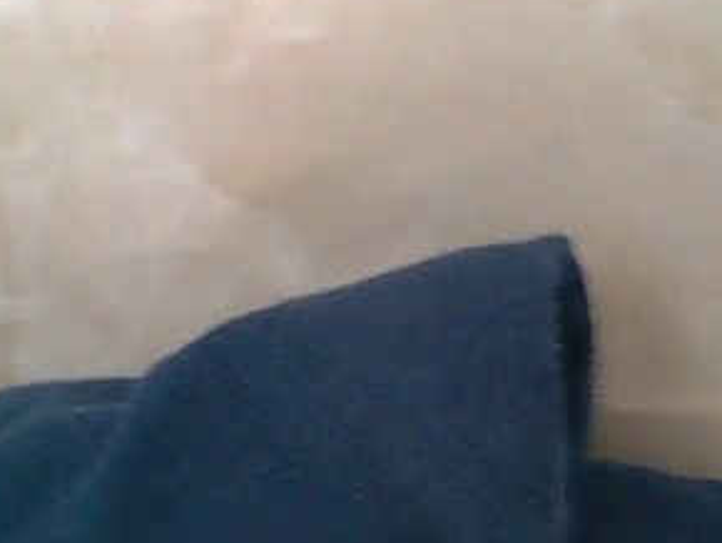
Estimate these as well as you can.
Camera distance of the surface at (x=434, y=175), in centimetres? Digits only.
14
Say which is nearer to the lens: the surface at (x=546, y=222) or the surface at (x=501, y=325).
surface at (x=501, y=325)
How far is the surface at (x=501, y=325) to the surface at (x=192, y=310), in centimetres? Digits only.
7
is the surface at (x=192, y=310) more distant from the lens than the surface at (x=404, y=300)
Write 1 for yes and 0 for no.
1
